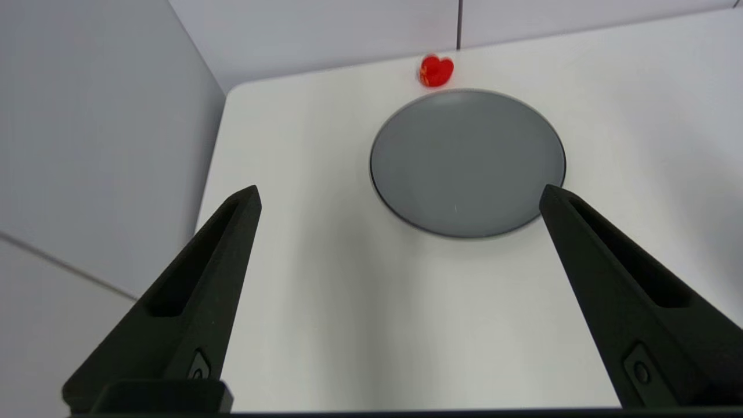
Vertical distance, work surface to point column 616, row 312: 28.8 cm
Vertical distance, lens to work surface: 37.6 cm
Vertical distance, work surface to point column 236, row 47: 5.5 cm
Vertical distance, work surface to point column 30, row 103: 21.8 cm
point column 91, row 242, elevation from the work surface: 12.9 cm
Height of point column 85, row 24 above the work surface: 21.3 cm
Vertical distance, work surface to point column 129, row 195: 10.6 cm
